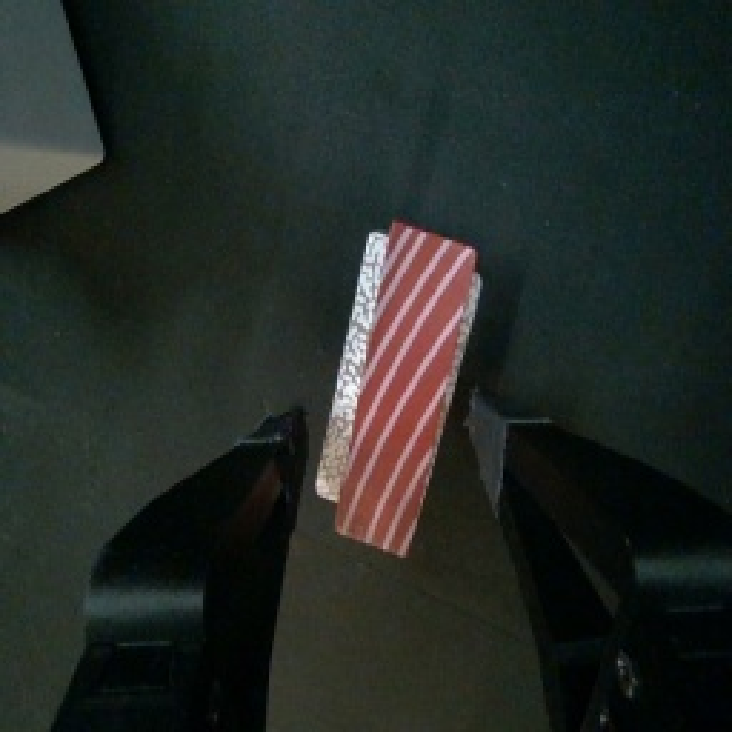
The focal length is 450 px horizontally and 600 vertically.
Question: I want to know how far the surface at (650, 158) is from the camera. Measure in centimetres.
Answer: 14.3 centimetres

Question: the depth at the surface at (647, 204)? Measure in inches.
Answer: 5.7 inches

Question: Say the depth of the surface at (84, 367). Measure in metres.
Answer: 0.182 metres

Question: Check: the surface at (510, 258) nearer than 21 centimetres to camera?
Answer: yes

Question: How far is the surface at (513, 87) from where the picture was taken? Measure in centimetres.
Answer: 14.5 centimetres

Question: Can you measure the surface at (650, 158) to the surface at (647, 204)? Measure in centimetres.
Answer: 1.1 centimetres

